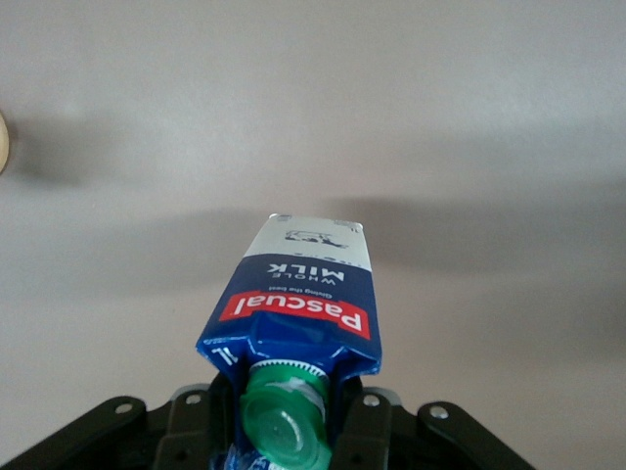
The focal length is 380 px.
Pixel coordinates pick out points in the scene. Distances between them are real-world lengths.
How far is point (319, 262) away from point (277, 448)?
79 mm

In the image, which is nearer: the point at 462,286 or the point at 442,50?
the point at 442,50

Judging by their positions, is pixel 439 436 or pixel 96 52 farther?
pixel 96 52

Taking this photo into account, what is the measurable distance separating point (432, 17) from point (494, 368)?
42.9 cm

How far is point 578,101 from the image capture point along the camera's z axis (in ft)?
1.345

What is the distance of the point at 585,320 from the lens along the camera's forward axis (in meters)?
0.474

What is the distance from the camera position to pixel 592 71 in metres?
0.402

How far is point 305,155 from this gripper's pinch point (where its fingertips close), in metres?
0.312

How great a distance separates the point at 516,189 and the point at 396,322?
214 millimetres

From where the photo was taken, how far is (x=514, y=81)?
1.336 feet

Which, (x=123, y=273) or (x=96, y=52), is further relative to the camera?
(x=123, y=273)

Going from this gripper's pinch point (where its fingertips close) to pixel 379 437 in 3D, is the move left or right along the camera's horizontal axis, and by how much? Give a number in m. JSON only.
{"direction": "right", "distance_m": 0.026}

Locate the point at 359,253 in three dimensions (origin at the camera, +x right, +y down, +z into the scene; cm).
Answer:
(2.2, 0.7, 19.1)

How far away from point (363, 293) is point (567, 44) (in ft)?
1.350

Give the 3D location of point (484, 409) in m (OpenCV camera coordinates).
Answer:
(0.229, 0.231, 0.510)

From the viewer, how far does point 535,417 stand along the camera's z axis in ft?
1.676

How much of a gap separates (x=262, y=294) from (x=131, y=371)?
46.0 cm

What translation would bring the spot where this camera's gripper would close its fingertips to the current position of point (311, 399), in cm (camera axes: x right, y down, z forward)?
(0.9, -1.1, -4.4)

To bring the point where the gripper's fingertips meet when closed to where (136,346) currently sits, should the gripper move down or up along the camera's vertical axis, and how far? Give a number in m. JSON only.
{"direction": "down", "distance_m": 0.080}

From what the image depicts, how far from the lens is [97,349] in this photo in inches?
19.87

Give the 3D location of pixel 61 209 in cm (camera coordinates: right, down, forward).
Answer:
(-31.0, -3.7, 45.8)

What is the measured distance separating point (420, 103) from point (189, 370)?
0.443 metres

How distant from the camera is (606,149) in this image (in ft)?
1.384

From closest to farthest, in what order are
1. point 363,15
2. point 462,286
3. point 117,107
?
point 363,15 → point 117,107 → point 462,286

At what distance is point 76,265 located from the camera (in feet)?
1.560

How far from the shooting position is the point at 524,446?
52.3cm

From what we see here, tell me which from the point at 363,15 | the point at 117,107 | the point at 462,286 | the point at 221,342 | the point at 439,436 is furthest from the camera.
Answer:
the point at 462,286
